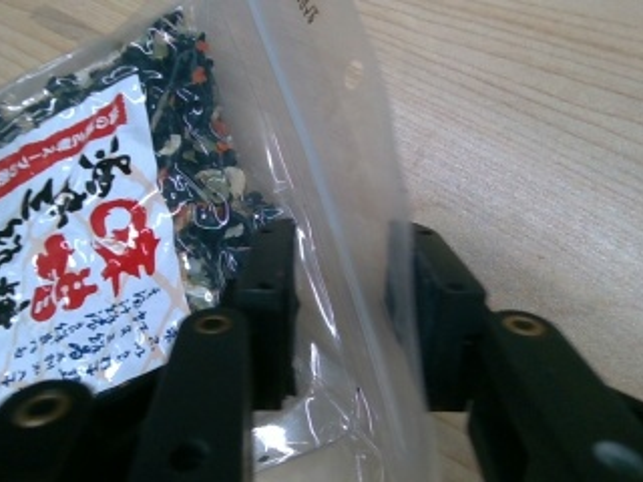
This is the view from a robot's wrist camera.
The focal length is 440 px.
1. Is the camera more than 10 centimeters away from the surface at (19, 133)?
yep
